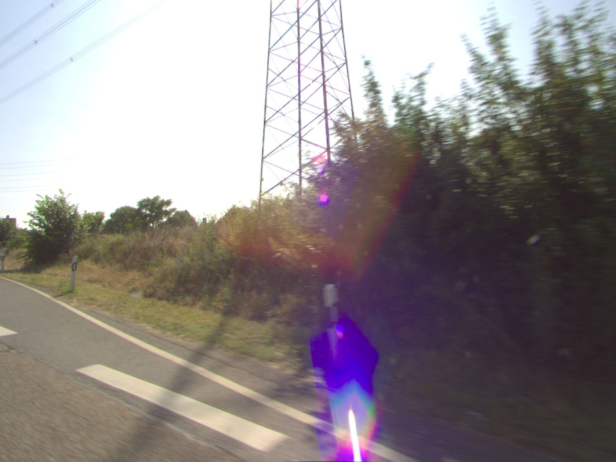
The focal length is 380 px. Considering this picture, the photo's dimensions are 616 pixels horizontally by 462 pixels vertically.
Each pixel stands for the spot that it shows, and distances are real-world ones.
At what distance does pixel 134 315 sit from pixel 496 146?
24.9 ft

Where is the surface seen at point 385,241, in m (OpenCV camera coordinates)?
(1.16, 0.16, 5.57)

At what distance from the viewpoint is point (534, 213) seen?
205 inches

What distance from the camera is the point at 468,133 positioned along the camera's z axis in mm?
4270

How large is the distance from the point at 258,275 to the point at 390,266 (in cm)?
459

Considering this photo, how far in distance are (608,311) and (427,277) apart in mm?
2050

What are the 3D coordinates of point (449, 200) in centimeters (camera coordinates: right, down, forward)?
(181, -37, 475)

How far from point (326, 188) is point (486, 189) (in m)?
2.36

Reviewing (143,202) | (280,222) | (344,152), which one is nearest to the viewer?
(344,152)

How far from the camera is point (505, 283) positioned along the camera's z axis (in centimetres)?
506

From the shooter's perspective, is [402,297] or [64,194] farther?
[64,194]

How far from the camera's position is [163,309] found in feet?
29.9

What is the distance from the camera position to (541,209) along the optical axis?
4399mm

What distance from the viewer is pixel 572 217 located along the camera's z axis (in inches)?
181

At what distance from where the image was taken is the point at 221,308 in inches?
355

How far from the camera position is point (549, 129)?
467cm

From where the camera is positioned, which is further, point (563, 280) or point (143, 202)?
point (143, 202)

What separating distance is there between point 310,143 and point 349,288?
241 centimetres

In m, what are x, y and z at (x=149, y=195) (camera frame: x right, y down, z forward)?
(-33.24, -7.07, 81.43)

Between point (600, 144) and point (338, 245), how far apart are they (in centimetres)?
325

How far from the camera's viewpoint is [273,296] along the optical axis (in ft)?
27.7

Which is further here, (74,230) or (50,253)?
(74,230)

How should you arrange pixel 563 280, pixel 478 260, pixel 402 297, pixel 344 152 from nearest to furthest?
1. pixel 563 280
2. pixel 478 260
3. pixel 402 297
4. pixel 344 152
